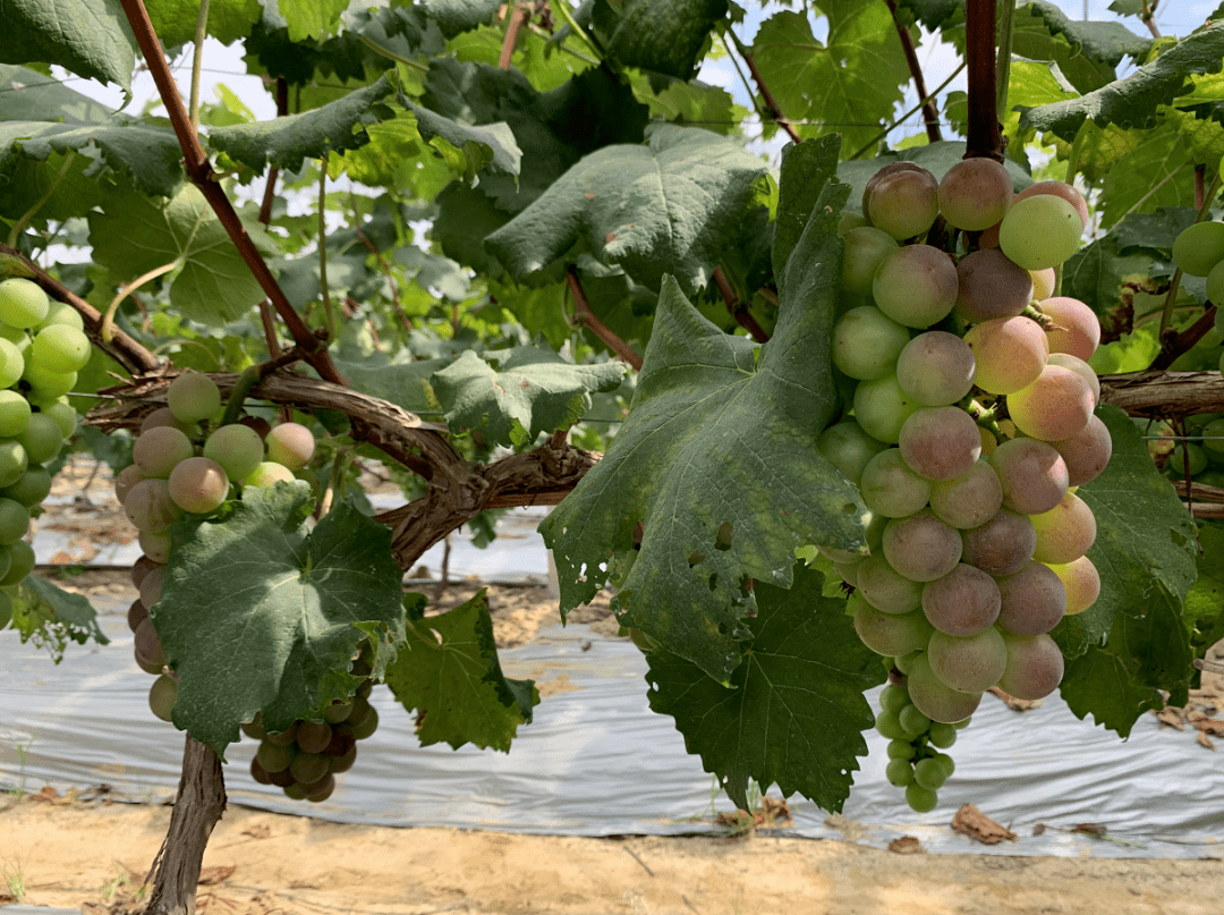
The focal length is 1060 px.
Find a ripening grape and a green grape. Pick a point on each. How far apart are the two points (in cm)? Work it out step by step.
Ripening grape: pixel (1008, 353), depth ≈ 29.7 cm
Green grape: pixel (867, 345), depth ≈ 30.2 cm
Difference in the image plane ≈ 3.8 cm
Depth difference = 30.2 - 29.7 = 0.5 cm
Distance = sqrt(difference in the image plane^2 + depth difference^2) = sqrt(3.8^2 + 0.5^2) = 3.8 cm
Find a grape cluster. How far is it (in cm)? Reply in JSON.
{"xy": [965, 447], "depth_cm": 29.2}
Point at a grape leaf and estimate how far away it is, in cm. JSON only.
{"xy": [716, 467], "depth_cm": 30.1}
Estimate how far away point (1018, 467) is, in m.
0.304
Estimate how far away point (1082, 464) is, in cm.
31.7
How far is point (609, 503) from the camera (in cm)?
34.3
